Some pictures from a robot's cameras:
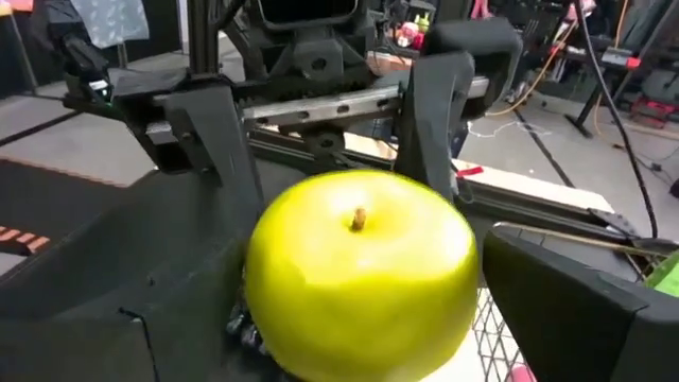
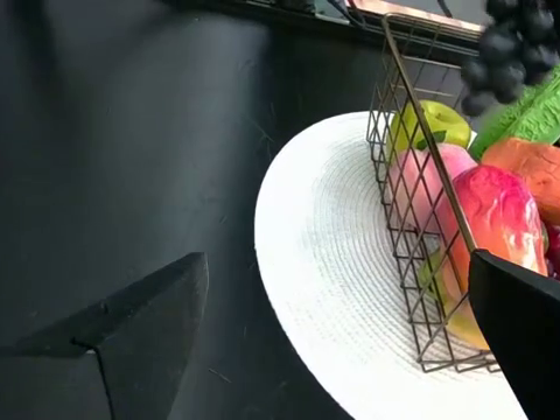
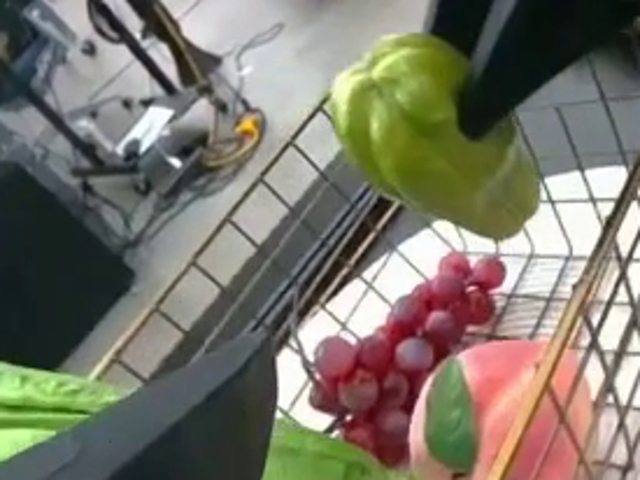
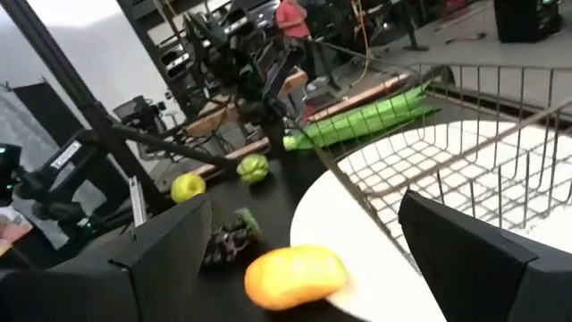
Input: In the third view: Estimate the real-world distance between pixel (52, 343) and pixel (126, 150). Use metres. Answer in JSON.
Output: {"estimate_m": 1.10}
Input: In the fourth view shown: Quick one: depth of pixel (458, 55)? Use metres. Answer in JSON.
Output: {"estimate_m": 3.23}
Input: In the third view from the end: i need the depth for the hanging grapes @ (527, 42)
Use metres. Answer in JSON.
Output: {"estimate_m": 0.22}
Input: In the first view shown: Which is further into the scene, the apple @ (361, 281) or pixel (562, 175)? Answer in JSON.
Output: {"estimate": "pixel (562, 175)"}
